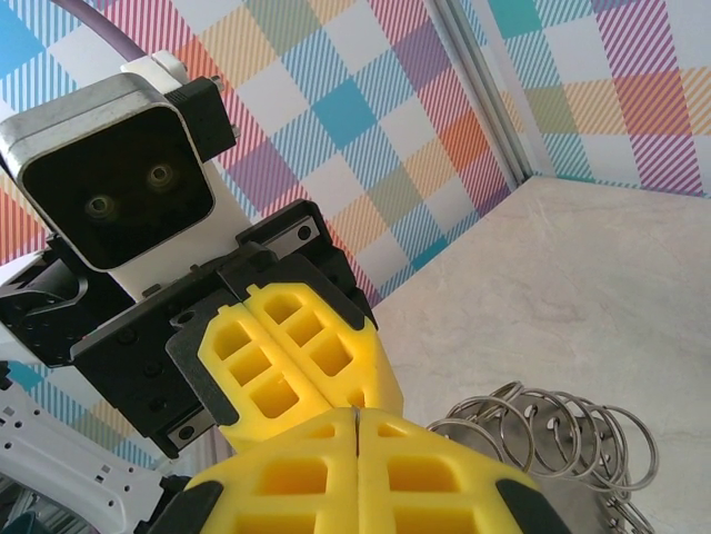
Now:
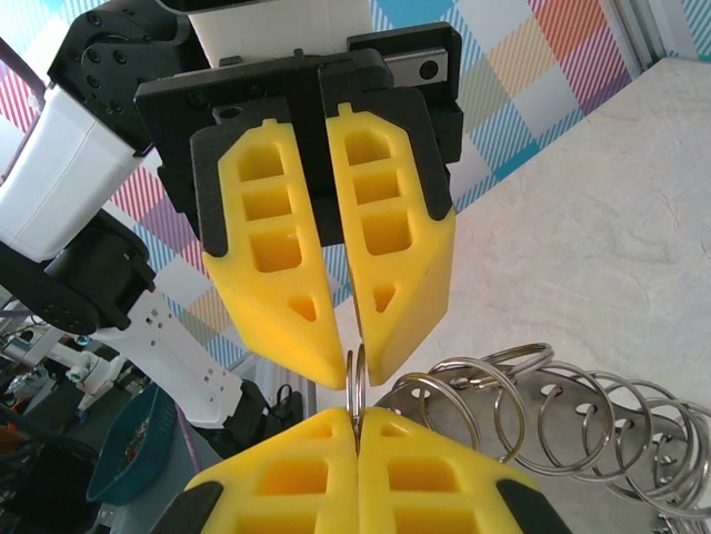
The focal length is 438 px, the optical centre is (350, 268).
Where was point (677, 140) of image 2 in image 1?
[560, 231]
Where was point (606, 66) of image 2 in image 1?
[492, 178]
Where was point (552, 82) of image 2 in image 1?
[454, 189]
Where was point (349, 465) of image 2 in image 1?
on the gripper
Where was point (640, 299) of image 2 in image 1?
[566, 351]
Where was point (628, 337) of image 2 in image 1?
[564, 383]
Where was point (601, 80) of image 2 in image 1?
[490, 190]
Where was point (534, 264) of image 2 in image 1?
[468, 333]
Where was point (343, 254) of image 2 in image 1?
hidden
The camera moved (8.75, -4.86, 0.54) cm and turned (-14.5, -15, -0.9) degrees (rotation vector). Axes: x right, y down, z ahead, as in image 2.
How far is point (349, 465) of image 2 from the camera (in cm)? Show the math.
Same point in image 1: it moves with the camera, so can't triangulate
Depth by eye ≈ 6.7 cm
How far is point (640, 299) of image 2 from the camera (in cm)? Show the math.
Same point in image 1: (566, 351)
Lens distortion: small
Without the rotation = (566, 351) rotated by (14.5, 15, 0.9) degrees = (727, 248)
Parallax in x = 727 − 640 = 87 px
Pixels from centre = 727 − 350 = 377 px
Depth = (focal length × move right − pixels from centre × move ahead) / parallax = (438 × 8.75 − 377 × 0.54) / 87 = (3832.5 − 203.58) / 87 = 3628.92 / 87 = 41.7 cm
